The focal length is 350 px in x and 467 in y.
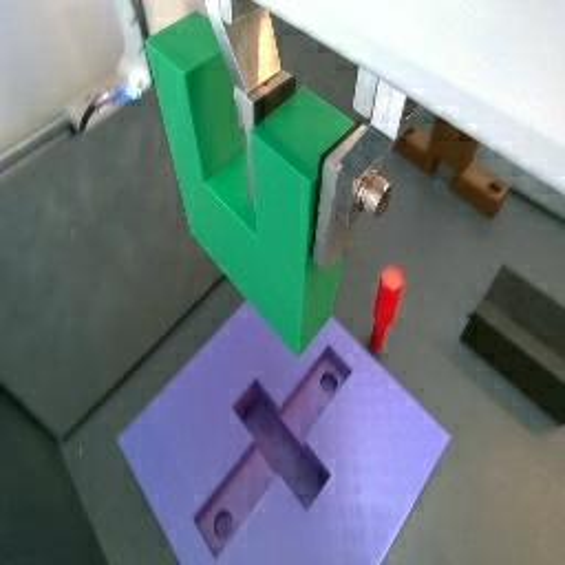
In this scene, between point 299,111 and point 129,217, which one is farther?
point 129,217

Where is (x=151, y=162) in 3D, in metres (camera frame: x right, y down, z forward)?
(-0.159, -0.117, 0.438)

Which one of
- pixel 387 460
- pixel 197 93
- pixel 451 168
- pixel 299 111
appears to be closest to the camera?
pixel 299 111

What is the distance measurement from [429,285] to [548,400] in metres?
0.160

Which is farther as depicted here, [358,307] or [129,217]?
[358,307]

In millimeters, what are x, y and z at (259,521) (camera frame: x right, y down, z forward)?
(-14, 155, 300)

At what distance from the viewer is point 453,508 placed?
342 millimetres

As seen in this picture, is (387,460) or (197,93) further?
(387,460)

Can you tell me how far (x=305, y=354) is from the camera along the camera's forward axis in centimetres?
37.1

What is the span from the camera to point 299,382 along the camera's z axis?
358 mm

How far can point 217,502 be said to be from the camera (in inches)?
12.92

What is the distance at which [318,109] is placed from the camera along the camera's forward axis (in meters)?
0.139

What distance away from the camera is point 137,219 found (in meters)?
0.432

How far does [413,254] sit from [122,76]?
586 millimetres

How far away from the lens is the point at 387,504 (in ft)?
0.982

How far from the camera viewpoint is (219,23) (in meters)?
0.118

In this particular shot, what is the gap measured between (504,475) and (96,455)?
44.1 cm

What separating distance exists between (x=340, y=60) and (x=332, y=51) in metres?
0.021

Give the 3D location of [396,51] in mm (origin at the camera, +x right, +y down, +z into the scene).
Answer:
(26, -37, 73)

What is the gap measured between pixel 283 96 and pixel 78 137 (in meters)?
0.358

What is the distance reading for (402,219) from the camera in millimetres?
524

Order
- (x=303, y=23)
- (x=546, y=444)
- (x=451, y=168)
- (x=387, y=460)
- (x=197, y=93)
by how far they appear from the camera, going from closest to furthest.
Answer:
(x=303, y=23) → (x=197, y=93) → (x=387, y=460) → (x=546, y=444) → (x=451, y=168)

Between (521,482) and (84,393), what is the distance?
1.585 ft
